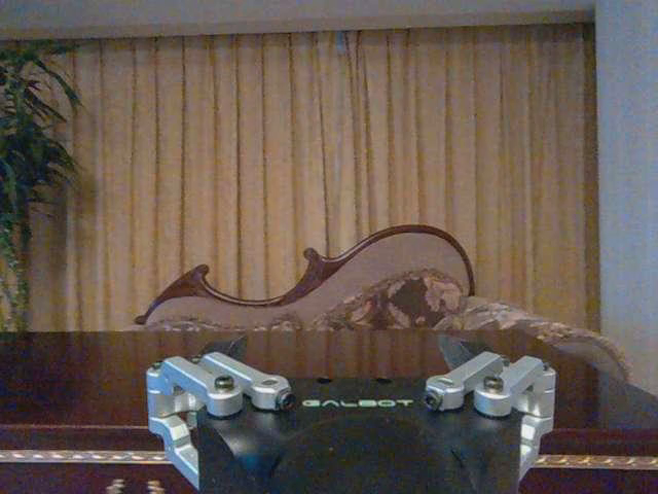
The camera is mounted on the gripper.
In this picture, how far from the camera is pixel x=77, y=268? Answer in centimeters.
255.3 cm

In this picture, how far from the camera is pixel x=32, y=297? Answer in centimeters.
256.0 cm

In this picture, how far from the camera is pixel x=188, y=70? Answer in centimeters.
253.0 cm

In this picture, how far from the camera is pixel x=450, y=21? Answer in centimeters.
235.6 cm

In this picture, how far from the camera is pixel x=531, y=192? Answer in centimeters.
247.2 cm

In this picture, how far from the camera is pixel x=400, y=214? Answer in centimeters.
251.5 cm

